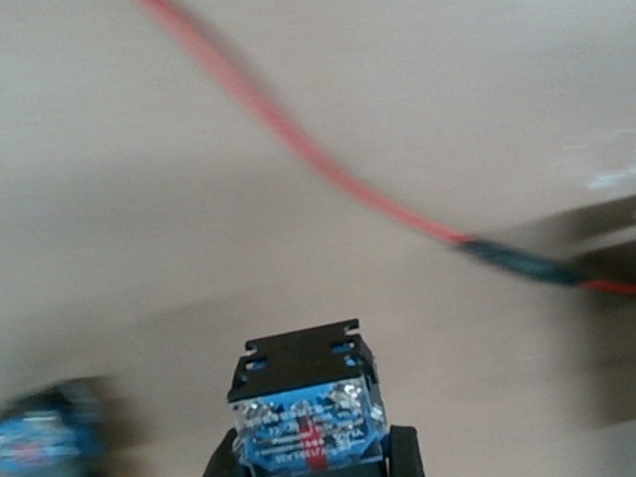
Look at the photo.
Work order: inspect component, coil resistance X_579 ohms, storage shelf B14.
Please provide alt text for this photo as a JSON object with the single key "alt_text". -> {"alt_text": "A small blue and transparent component with a black end is held at the bottom of the view, with a red cable crossing a pale surface behind it."}
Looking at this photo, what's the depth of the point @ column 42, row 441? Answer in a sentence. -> In camera coordinates, the point @ column 42, row 441 has a depth of 259 millimeters.
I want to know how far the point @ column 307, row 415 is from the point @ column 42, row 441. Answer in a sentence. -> In the real scene, the point @ column 307, row 415 and the point @ column 42, row 441 are separated by 178 millimeters, point to point.
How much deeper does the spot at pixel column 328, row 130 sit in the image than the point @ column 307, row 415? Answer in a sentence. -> The distance from the camera to the spot at pixel column 328, row 130 exceeds that to the point @ column 307, row 415 by 113 millimeters.
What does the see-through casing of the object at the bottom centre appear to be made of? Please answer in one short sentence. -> The casing appears to be made of clear plastic.
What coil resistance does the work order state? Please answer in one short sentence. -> The stated coil resistance is X_579 ohms.
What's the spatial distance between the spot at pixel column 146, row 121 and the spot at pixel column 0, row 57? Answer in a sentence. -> The distance from the spot at pixel column 146, row 121 to the spot at pixel column 0, row 57 is 62 millimeters.
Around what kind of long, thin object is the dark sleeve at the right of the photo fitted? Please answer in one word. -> Cable
